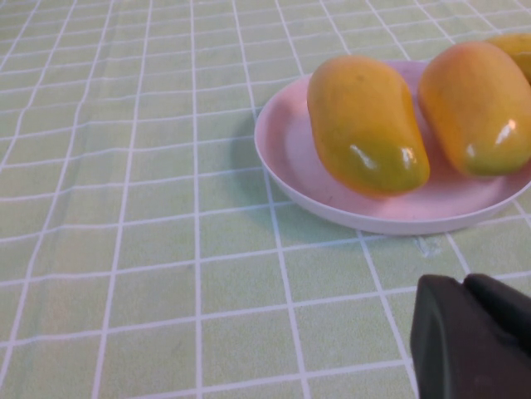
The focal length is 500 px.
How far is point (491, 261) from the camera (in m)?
0.28
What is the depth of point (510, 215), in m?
0.30
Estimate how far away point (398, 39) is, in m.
0.49
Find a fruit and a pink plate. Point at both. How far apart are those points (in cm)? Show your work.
Fruit: at (369, 145), depth ≈ 27.9 cm
Pink plate: at (452, 203), depth ≈ 30.7 cm
Gap across the image ≈ 6.5 cm
Depth gap = 30.7 - 27.9 = 2.8 cm
Total distance = √(gap across the image² + depth gap²) = √(6.5² + 2.8²) = 7.1 cm
